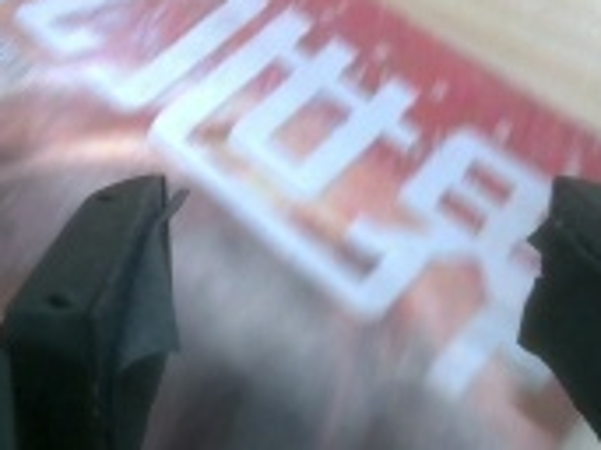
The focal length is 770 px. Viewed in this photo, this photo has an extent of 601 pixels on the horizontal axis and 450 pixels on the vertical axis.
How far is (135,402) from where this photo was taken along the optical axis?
3.08 inches

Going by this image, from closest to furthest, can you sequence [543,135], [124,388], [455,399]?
[124,388]
[455,399]
[543,135]

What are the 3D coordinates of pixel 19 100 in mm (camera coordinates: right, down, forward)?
(-55, -25, 148)

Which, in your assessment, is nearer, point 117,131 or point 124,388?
point 124,388

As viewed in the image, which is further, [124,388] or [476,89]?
[476,89]

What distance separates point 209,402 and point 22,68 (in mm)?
78

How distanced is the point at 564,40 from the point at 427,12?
2.9 cm

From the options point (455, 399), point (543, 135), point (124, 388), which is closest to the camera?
point (124, 388)

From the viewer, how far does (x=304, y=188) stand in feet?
0.45

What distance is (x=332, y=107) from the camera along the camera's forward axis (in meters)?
0.14

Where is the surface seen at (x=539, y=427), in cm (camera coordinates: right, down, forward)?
(3.6, 3.0, 11.7)

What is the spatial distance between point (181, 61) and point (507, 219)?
0.07 metres

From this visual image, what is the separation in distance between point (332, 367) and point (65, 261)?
57 millimetres

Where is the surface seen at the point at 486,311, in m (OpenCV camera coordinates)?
(0.030, 0.014, 0.125)

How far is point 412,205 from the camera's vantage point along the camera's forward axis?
13.4 cm

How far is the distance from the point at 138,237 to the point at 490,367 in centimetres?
6.5

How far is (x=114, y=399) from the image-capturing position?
2.83 inches

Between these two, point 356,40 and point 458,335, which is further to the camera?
point 356,40

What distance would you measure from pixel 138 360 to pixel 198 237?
0.06 metres

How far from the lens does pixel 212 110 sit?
0.14 metres

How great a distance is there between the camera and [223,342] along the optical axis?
4.91 inches

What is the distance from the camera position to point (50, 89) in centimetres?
14.8

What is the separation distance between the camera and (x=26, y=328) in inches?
2.65
